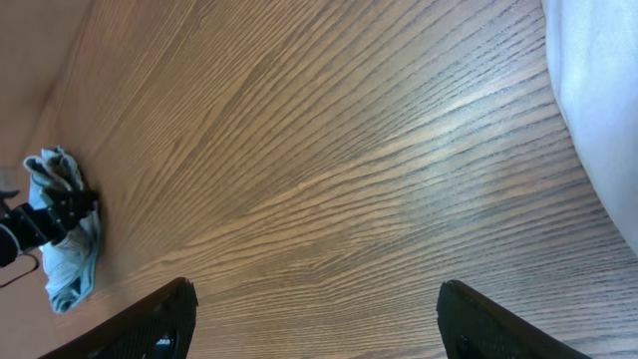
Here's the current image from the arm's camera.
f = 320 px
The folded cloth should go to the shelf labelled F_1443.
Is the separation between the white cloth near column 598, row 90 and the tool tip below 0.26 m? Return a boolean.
true
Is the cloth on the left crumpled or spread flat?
The cloth on the left is crumpled.
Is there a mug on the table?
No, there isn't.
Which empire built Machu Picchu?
The Inca Empire
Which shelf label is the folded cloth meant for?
The folded cloth is meant for the shelf labelled F_1443.
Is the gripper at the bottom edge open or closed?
The gripper is open.
